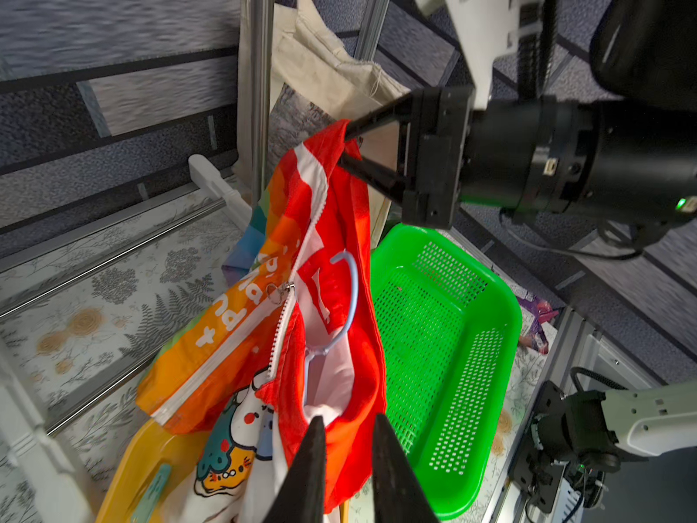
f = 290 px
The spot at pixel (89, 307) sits 16.5 inches from the camera.
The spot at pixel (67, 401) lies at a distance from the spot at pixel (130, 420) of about 3.1 inches.
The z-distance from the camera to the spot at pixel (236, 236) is 21.6 inches.
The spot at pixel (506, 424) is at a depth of 19.8 inches.
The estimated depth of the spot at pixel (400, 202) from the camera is 7.4 inches.
